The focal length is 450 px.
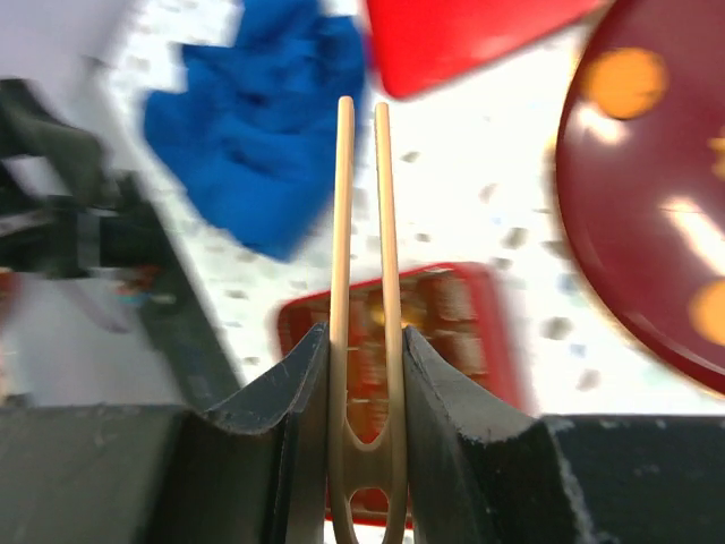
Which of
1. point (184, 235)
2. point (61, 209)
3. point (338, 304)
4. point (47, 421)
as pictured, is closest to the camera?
point (47, 421)

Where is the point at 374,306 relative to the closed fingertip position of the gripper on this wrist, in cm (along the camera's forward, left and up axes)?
(19.7, -0.4, -0.3)

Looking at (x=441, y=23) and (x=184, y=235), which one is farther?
(x=184, y=235)

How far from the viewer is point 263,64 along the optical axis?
0.420 meters

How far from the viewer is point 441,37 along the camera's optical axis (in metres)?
0.351

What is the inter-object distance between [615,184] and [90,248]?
0.490 metres

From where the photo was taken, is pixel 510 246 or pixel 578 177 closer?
pixel 578 177

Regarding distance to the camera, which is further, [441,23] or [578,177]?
[441,23]

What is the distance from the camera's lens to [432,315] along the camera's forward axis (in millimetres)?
344

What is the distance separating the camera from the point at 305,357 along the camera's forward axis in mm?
111

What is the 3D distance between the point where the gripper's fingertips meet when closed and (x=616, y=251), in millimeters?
218

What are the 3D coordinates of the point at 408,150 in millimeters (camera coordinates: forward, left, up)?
(373, -31, 108)

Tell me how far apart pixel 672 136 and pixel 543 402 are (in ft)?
0.640

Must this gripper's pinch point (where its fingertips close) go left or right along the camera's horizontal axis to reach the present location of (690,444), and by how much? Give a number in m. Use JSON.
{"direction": "right", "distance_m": 0.025}

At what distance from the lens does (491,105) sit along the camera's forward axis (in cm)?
33.5

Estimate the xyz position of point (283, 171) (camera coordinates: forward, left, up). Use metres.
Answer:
(0.370, 0.073, 0.089)

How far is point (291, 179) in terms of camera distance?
362mm

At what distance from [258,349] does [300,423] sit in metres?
0.423

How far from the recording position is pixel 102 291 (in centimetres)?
64.6

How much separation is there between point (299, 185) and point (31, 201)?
0.190 meters

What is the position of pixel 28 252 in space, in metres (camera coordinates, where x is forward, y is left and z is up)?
(0.435, 0.339, 0.026)

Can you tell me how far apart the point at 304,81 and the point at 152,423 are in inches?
15.33

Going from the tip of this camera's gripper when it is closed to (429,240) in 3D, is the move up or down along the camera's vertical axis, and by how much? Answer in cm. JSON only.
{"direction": "up", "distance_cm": 4.9}

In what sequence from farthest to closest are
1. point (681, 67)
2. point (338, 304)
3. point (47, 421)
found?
point (681, 67), point (338, 304), point (47, 421)

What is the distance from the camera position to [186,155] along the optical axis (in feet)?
1.642

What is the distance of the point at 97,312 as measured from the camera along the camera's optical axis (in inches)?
25.79

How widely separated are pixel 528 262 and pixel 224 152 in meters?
0.277
